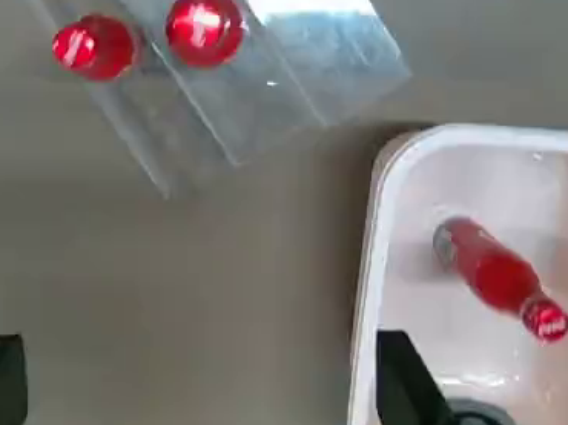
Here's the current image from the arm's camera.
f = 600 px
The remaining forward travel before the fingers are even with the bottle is 32cm.
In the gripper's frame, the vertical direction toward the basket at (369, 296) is down.
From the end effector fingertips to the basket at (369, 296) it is 34cm.
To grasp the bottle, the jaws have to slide right.
